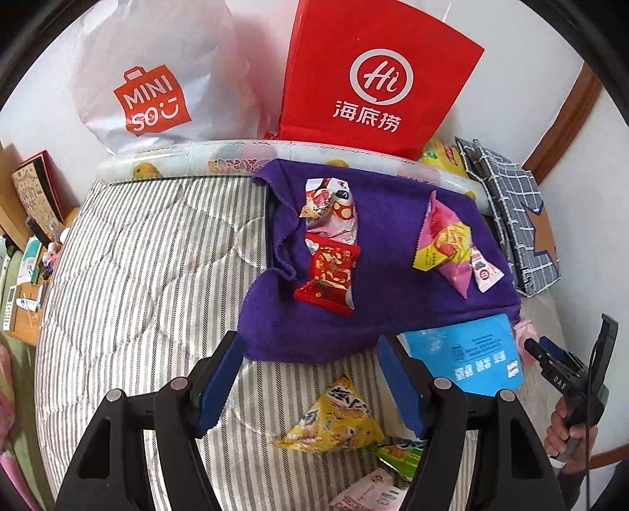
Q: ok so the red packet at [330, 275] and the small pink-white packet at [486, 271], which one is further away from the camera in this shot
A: The small pink-white packet sits farther back.
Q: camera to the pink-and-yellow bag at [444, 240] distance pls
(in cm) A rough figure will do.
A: About 24 centimeters.
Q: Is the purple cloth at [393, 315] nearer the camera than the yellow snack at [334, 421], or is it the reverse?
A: The yellow snack is in front.
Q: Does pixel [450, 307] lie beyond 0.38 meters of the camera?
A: Nope.
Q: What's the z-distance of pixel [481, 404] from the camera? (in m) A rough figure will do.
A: It's about 0.06 meters away.
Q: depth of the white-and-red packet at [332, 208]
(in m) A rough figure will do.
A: Looks like 0.22 meters.
